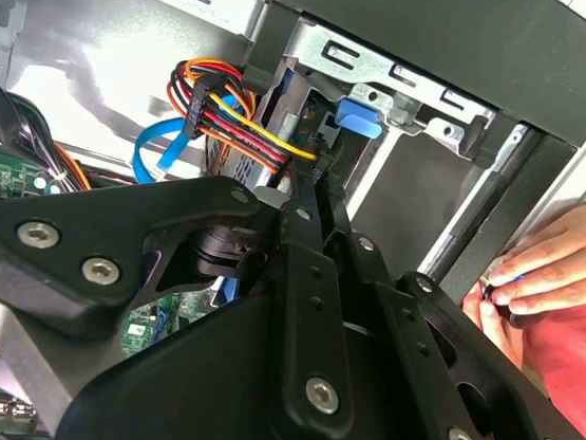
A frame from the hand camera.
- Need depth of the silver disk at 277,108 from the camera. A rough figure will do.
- ~7 in
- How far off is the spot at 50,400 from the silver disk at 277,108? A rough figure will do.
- ~5 in
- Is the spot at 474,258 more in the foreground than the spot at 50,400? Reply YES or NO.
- NO
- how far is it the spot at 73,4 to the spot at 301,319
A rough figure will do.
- ~10 in
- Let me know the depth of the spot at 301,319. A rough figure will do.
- ~3 in
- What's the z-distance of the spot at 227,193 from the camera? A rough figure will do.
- ~5 in
